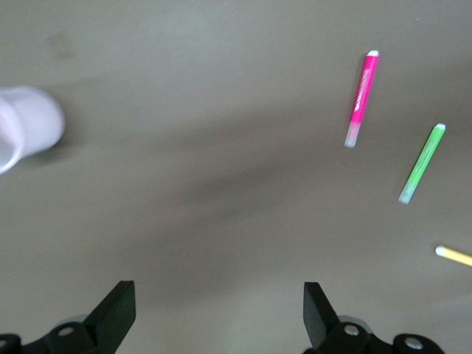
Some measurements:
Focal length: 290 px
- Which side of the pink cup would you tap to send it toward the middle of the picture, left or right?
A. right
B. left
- B
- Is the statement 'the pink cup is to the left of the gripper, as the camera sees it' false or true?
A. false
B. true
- B
